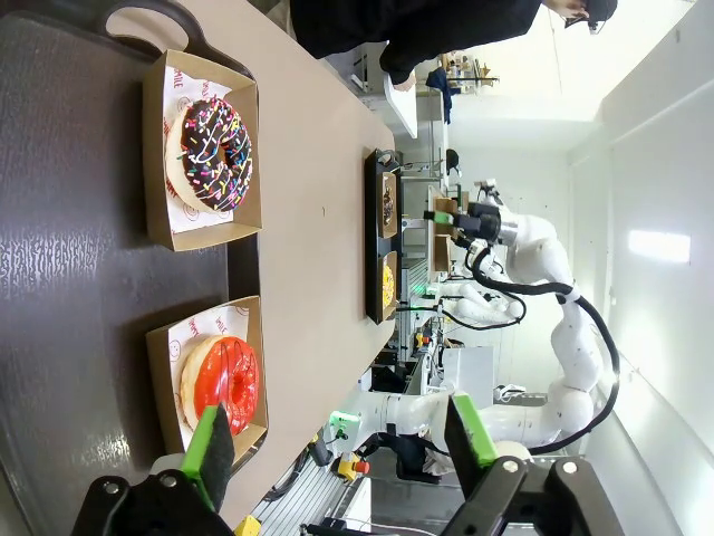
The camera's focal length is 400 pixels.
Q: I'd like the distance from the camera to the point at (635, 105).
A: Roughly 237cm.
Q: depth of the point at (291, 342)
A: That's 54cm.
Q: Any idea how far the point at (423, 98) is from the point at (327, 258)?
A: About 338cm, straight-line.
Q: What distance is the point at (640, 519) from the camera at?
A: The point at (640, 519) sits about 184cm away.
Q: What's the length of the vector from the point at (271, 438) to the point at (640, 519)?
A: It comes to 286cm.
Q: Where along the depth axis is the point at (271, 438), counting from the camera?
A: Its depth is about 48cm.
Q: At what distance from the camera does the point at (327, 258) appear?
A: I'd estimate 67cm.
